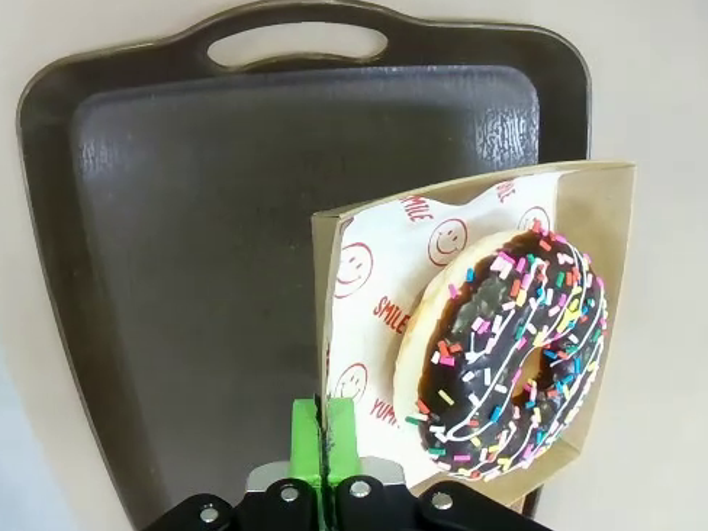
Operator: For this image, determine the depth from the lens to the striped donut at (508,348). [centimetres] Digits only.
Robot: 16.3
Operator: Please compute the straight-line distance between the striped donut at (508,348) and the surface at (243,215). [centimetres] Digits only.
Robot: 16.3
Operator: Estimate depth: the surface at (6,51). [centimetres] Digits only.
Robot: 22.8
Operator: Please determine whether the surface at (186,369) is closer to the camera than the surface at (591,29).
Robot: Nope
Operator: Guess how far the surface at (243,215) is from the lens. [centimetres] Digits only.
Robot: 27.2
